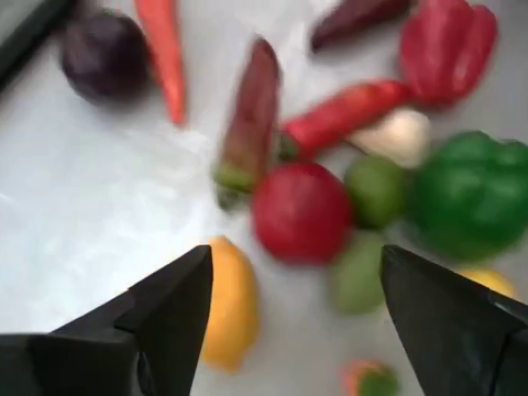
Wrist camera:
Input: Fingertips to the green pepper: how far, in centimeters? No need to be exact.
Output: 15cm
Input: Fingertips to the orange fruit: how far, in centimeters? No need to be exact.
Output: 11cm
